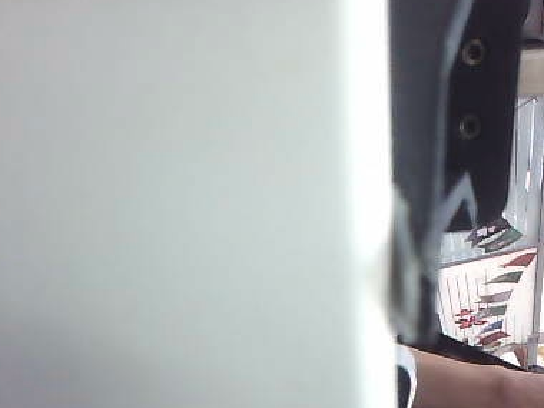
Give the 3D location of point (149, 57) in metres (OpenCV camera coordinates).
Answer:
(-0.014, -0.016, 0.076)

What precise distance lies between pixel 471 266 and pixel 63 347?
2987mm

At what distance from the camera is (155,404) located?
3.45 inches

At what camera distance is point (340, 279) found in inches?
3.20

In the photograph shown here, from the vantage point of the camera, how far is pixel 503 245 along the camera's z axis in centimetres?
281.3

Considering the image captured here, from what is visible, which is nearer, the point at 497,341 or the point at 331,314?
the point at 331,314

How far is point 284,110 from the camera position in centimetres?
7.6

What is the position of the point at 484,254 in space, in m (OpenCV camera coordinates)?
(0.958, 0.227, 2.850)

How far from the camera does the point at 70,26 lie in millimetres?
76

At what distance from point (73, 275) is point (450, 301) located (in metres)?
3.185

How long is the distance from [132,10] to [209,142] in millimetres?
17

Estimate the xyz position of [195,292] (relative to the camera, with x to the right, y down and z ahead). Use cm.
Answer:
(-0.9, 1.1, 8.3)

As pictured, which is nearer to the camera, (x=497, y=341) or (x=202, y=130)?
(x=202, y=130)

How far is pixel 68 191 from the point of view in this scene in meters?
0.081

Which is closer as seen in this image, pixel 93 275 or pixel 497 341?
pixel 93 275

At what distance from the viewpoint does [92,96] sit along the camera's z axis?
0.078 m

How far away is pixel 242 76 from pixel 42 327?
41 millimetres

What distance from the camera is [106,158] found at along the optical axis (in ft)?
0.262

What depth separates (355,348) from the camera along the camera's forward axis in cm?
8.4
